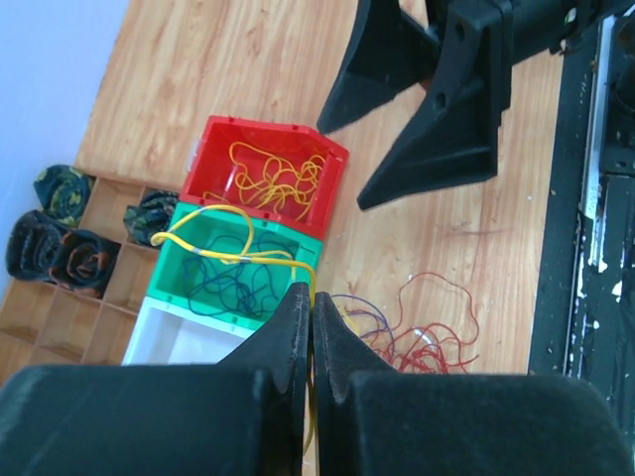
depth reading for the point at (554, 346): 0.454 m.
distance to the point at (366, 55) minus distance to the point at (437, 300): -0.221 m.
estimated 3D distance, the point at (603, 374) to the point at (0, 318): 0.767 m.
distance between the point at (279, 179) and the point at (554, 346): 0.384 m.
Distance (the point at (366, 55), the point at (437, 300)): 0.310 m.
